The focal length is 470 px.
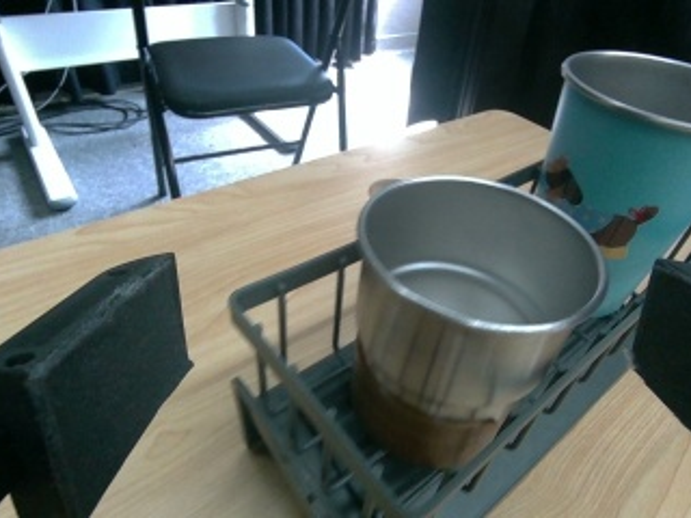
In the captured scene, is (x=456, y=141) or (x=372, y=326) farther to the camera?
(x=456, y=141)

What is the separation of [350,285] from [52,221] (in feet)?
4.156

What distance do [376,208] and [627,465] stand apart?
7.54 inches

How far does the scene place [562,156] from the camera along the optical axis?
7.94 inches

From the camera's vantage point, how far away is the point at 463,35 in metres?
1.332

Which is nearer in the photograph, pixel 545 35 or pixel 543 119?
pixel 545 35

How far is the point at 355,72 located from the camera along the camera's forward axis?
7.454ft

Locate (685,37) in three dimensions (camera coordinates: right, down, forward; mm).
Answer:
(799, -520, 1059)

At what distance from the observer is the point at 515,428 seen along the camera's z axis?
0.449 ft

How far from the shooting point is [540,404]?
14.0 cm

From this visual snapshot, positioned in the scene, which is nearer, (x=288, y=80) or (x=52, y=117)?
(x=288, y=80)

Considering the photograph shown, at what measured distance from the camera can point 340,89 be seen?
1100 millimetres

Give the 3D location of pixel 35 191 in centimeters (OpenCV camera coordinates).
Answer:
(-90.2, -19.8, 139.7)

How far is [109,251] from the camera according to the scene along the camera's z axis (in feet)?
1.065

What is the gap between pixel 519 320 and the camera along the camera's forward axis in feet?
0.579

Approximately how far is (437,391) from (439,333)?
0.029 m

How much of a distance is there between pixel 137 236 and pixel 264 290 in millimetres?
213

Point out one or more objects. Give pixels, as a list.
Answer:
- wire rack (279,324)
